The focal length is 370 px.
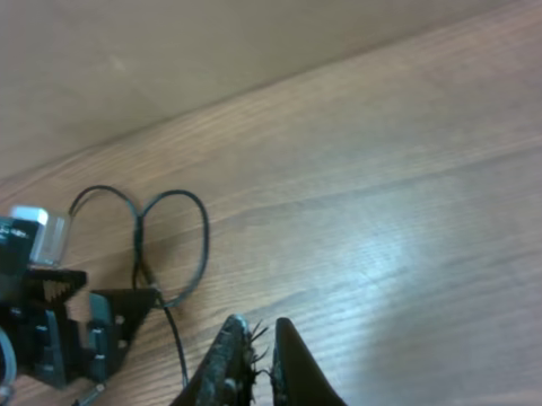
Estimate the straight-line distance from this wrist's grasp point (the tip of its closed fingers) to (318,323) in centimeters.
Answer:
28.9

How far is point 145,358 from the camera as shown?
407mm

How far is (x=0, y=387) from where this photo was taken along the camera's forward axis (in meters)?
0.243

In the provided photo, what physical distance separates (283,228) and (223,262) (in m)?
0.079

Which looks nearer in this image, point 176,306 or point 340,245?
point 340,245

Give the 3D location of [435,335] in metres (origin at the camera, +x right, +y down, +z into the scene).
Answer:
(0.150, 0.121, 0.335)

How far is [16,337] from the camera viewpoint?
0.255 meters

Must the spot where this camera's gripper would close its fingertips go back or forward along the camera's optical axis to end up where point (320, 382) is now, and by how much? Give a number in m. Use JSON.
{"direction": "back", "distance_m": 0.033}

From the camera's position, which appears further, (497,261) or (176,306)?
(176,306)

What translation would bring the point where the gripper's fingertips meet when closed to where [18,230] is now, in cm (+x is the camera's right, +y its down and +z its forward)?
(-18.0, -1.4, 16.5)

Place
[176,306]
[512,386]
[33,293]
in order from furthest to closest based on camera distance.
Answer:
[176,306] > [512,386] > [33,293]

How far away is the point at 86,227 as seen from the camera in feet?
1.576

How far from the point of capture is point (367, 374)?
0.341 m

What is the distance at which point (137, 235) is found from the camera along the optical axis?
0.454m

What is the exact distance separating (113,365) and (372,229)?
0.265 meters

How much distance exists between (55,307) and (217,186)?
0.223 m

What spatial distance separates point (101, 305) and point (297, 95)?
1.028 ft

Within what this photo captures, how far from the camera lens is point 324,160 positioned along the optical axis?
0.411 meters

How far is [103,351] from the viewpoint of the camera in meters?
0.276

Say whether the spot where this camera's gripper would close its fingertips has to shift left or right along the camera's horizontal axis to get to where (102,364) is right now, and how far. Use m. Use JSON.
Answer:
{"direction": "left", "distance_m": 0.128}

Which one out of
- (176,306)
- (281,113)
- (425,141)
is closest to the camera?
(425,141)

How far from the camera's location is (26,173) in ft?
1.769

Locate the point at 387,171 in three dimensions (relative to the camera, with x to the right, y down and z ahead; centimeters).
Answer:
(12.3, -3.3, 38.8)

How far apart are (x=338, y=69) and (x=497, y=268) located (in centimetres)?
27.4

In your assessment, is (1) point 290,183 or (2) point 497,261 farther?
(1) point 290,183

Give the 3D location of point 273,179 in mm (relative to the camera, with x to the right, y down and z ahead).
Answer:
(3, -27, 423)

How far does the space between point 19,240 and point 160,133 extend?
10.25 inches
